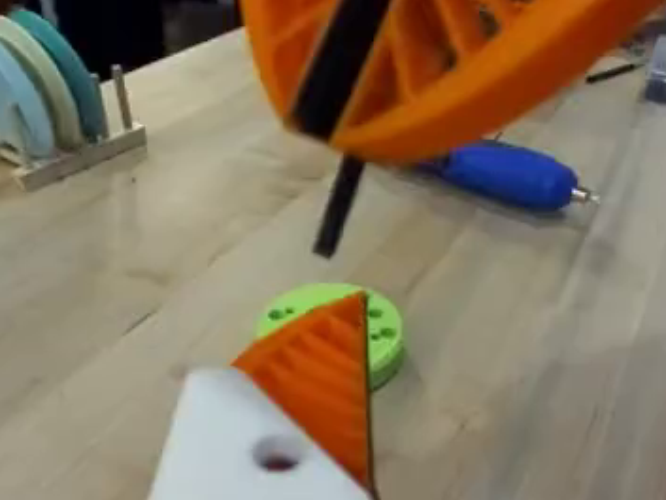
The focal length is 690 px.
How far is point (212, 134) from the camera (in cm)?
66.3
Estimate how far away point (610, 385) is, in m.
0.41
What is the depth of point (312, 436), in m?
0.13
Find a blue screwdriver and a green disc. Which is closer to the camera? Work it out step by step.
Blue screwdriver: at (514, 174), depth ≈ 55.5 cm
Green disc: at (387, 338), depth ≈ 41.1 cm
Compare the depths: 41.1 < 55.5
Closer to the camera: green disc
